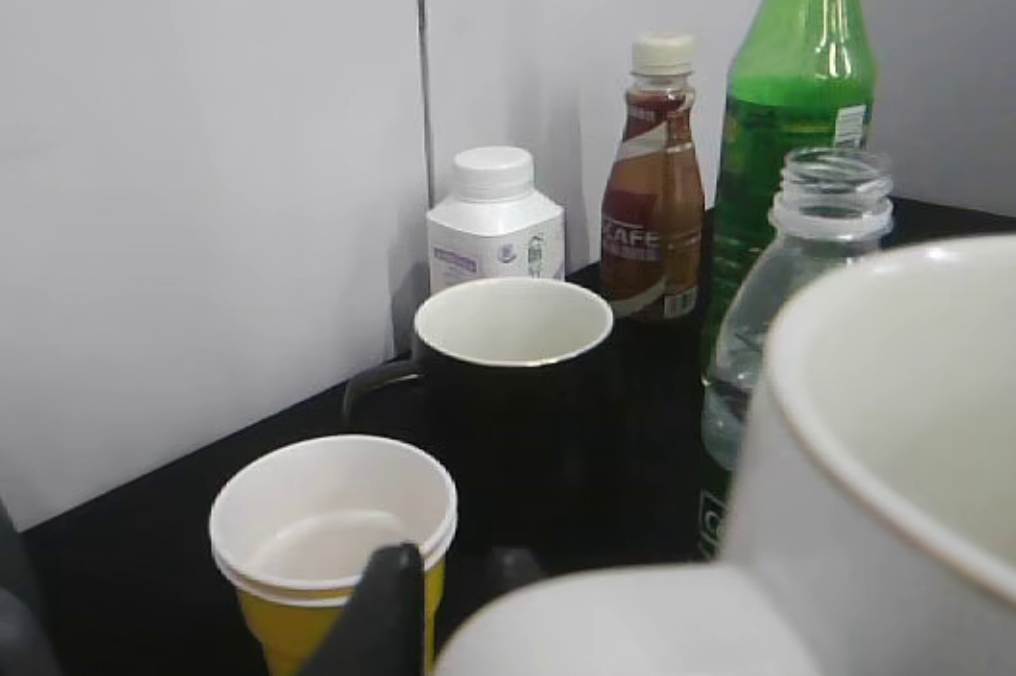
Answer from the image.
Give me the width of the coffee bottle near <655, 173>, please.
about 46mm

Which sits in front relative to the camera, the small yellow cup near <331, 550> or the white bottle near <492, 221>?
the small yellow cup

